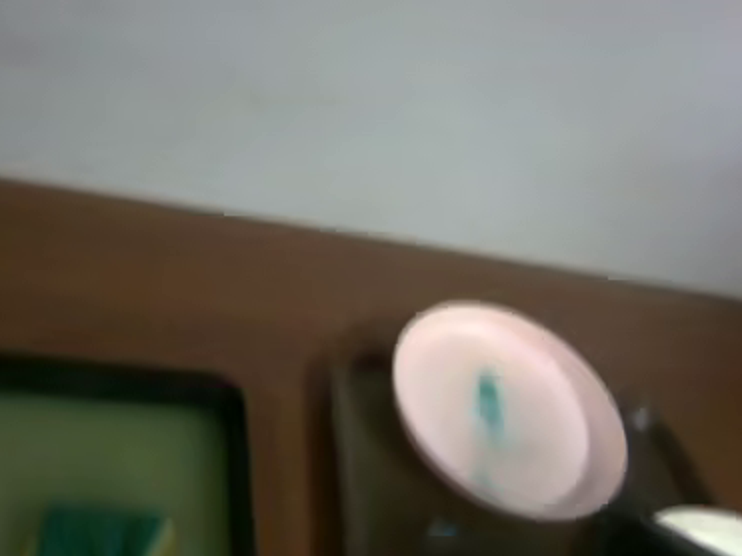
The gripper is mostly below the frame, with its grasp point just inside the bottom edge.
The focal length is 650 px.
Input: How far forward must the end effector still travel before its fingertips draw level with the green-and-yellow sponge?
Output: 0.171 m
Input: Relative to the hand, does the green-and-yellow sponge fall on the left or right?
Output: Left
